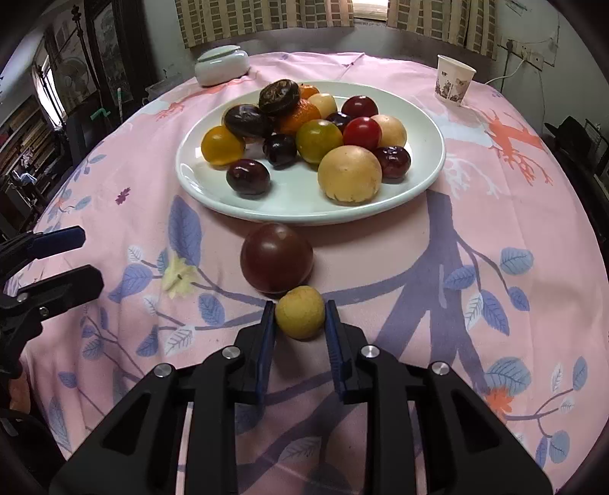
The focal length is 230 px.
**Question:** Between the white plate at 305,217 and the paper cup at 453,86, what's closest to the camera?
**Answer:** white plate

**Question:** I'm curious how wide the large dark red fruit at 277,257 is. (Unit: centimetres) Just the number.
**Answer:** 4.1

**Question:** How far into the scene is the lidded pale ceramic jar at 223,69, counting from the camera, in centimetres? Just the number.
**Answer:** 39.3

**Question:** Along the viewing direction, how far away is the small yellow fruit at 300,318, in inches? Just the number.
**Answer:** 4.3

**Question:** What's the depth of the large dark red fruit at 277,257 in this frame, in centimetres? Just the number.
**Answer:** 11.7

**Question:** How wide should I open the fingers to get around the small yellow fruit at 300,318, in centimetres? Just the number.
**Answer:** 2.5

